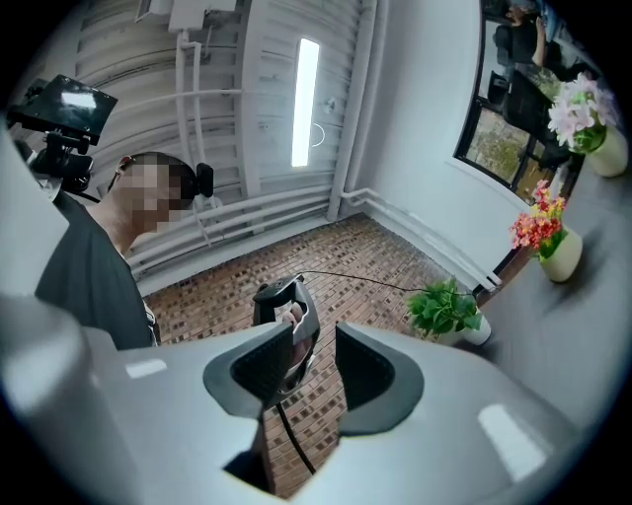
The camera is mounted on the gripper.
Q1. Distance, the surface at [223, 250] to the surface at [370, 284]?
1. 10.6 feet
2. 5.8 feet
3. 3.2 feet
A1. 2

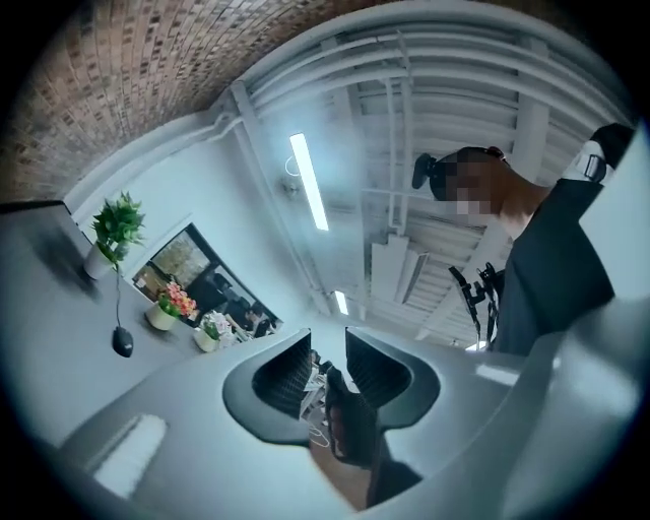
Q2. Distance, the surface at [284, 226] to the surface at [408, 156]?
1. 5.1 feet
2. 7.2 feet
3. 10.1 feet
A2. 2

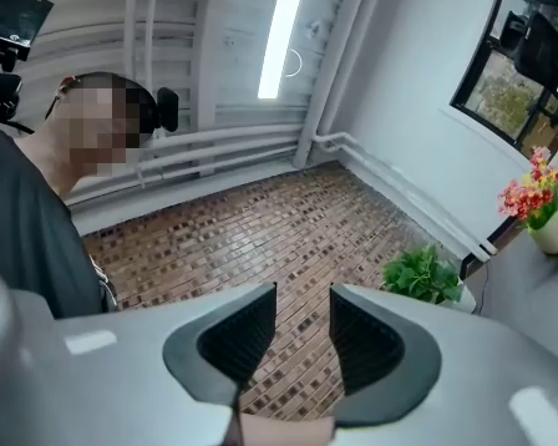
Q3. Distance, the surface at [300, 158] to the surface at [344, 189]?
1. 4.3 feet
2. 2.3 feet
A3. 2

